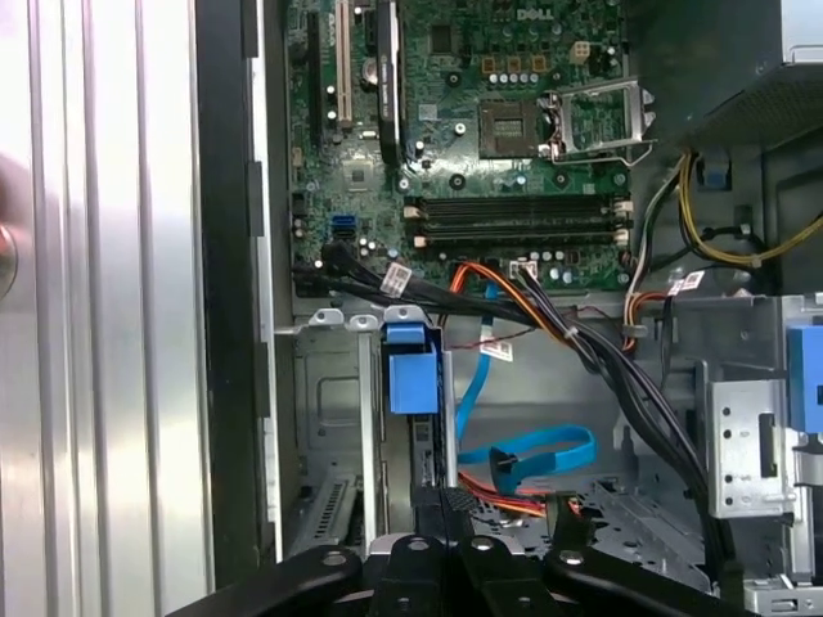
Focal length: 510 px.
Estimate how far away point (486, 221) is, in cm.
36.0
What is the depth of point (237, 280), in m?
0.21
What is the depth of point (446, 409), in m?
0.24
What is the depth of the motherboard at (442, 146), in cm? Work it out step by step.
Actual size ≈ 22.0 cm
Edge pixels: (291, 146), (605, 146)
Size in pixels = 605 − 291 = 314 px
Distance = focal length × actual size ÷ size in pixels = 510 × 22.0 ÷ 314 = 35.7 cm
